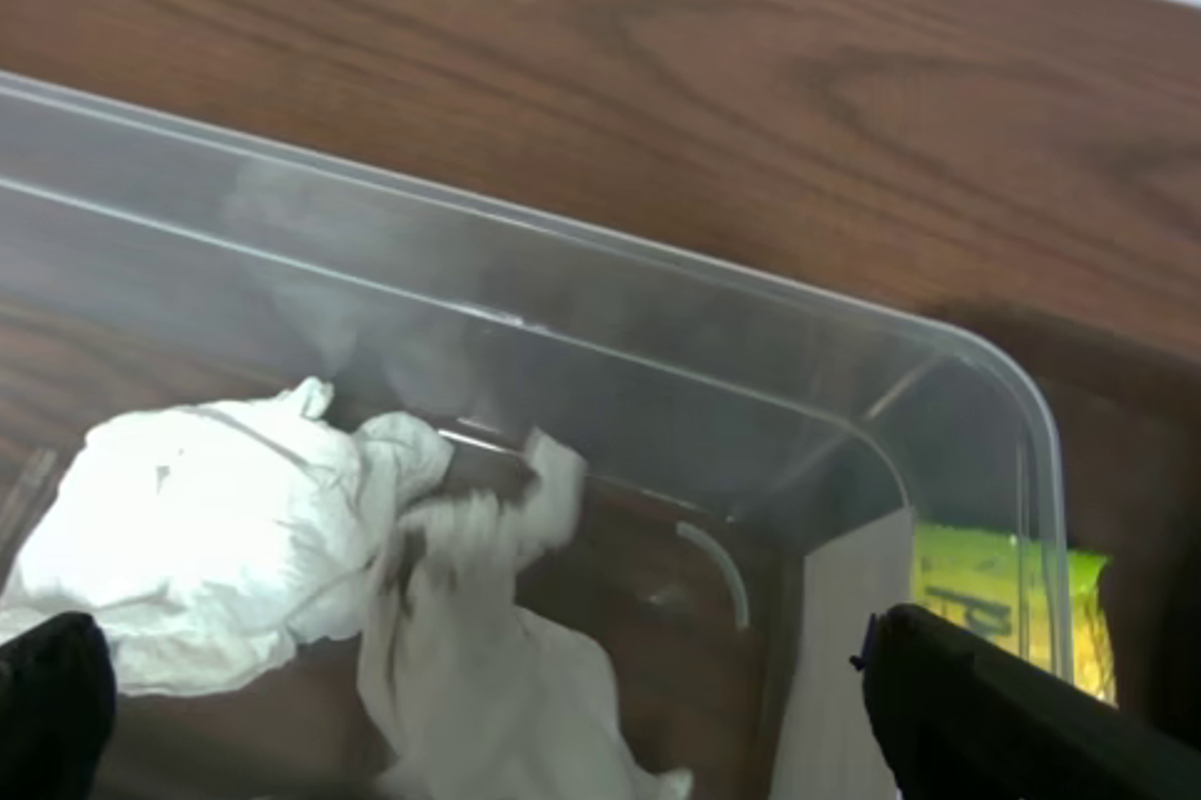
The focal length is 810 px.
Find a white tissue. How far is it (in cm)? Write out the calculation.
Pixel: (208, 537)
Edges: (162, 413), (215, 692)
Size in pixels = sqrt((215 - 162)^2 + (692 - 413)^2) = 284 px
True size: about 6.8 cm
Depth = focal length * true size / size in pixels = 810 * 6.8 / 284 = 19.4 cm
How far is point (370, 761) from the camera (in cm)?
19.2
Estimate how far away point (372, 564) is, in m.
0.202
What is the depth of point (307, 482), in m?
0.199
